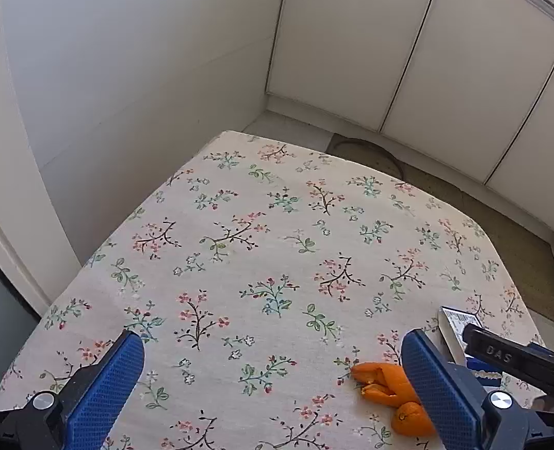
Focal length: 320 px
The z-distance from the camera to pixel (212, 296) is 30 cm.
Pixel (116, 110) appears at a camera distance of 42 cm.
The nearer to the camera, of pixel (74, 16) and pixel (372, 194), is pixel (74, 16).
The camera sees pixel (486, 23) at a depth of 58 cm.
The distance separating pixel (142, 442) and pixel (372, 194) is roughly 40 cm.
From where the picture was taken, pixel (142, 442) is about 20 cm away.
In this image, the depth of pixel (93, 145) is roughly 41 cm.
